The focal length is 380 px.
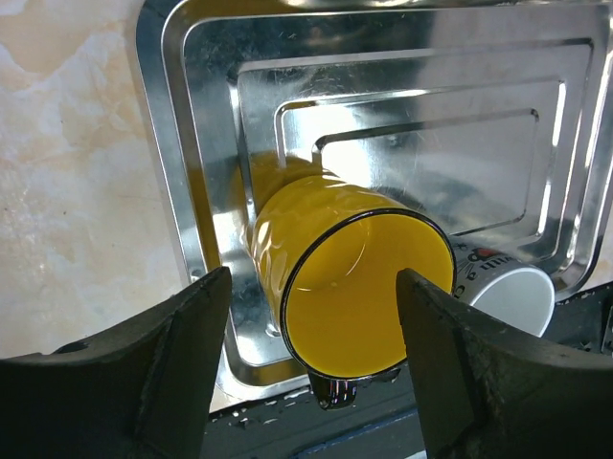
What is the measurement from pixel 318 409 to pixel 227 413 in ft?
0.236

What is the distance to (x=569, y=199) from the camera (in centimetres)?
31.4

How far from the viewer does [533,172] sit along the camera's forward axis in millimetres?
291

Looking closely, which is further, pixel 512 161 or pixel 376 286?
pixel 512 161

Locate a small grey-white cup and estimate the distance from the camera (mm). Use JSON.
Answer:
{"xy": [508, 292], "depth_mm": 202}

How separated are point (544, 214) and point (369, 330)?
210mm

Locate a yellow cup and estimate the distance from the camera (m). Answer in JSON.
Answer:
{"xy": [364, 288], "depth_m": 0.229}

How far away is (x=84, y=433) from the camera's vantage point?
0.061m

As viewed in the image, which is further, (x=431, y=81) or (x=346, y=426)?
(x=346, y=426)

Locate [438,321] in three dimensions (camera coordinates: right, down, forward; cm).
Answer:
(3.3, 2.4, 9.8)

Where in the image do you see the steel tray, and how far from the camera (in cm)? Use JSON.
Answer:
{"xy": [162, 143], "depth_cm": 18.8}

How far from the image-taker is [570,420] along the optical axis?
0.053 meters

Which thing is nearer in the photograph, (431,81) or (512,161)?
(431,81)

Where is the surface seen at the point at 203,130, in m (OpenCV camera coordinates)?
(-0.058, -0.054, 0.200)

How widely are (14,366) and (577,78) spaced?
13.87 inches

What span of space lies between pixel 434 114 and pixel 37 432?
0.819ft

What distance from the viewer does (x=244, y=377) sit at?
0.260 metres

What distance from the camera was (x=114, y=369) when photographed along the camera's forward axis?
6.5cm

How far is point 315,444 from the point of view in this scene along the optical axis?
305mm

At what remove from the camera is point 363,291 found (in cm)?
22.7
